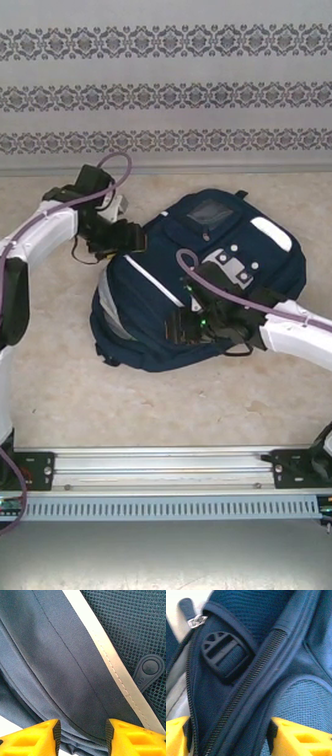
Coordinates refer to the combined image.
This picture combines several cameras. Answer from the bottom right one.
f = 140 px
The straight-line distance between the gripper tips and the black buckle at (222, 656) is 5 cm.
